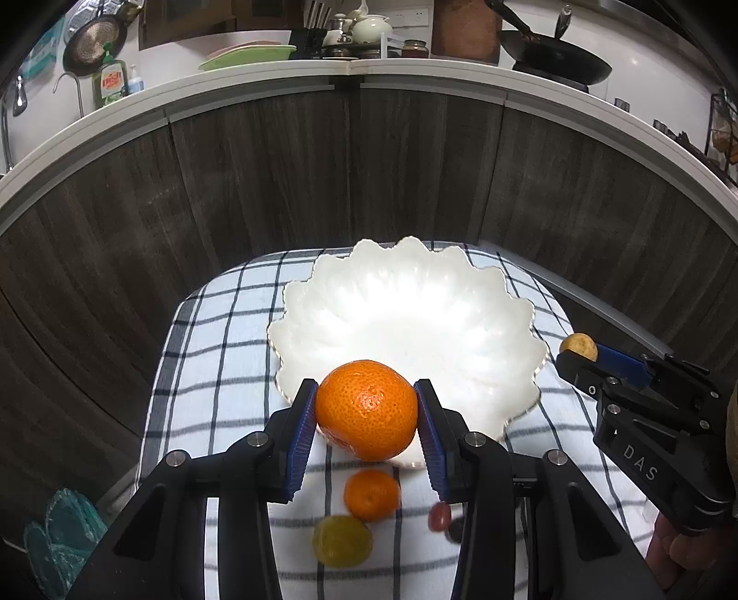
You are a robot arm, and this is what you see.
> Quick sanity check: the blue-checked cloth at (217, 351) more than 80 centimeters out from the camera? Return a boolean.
False
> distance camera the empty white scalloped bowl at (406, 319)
35.8 centimeters.
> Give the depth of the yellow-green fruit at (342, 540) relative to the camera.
15.5 centimeters.
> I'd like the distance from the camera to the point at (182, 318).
35.3 centimeters.
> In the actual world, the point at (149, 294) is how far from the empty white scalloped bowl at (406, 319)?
46.9 centimeters.
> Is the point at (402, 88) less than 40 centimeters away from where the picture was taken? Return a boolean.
False
